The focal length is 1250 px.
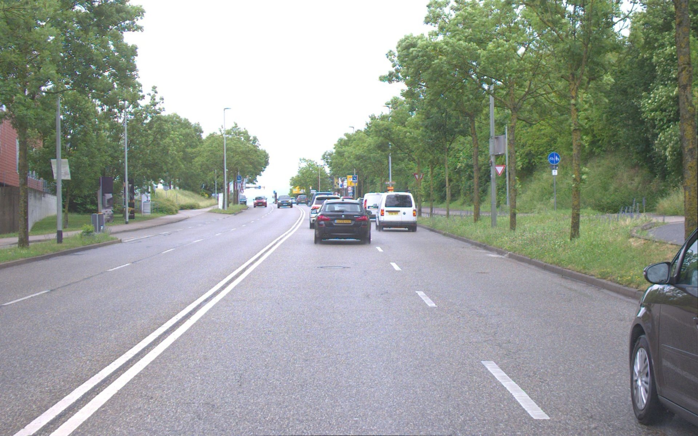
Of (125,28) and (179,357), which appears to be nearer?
(179,357)

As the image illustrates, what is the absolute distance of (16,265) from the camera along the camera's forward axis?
3180 centimetres

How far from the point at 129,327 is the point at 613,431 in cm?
794

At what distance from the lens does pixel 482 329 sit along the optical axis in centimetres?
1462

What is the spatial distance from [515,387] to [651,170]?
53778mm

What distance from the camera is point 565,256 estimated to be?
90.2 ft

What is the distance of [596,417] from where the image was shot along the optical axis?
8866 mm

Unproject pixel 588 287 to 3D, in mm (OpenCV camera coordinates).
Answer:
(4179, 1276, 21494)

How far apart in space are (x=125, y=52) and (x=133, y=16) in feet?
9.25

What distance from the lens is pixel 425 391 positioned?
32.5 ft

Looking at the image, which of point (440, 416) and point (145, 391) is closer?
point (440, 416)

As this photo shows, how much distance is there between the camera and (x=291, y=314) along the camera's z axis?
1653cm

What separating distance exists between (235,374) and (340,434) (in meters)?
2.96

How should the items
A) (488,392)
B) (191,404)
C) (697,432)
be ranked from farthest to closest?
1. (488,392)
2. (191,404)
3. (697,432)

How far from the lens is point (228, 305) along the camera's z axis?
17.8 metres

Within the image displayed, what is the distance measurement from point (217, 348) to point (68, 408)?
3.79 meters

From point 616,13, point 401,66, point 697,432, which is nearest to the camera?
point 697,432

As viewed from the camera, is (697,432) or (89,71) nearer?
(697,432)

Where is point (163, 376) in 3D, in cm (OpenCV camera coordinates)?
(-158, 139, 1071)

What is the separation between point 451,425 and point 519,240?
88.1ft

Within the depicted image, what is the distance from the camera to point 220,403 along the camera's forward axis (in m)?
9.26

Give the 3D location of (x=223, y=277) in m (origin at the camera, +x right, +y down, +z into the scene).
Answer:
(-2.40, 1.22, 24.14)

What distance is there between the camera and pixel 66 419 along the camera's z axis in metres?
8.73
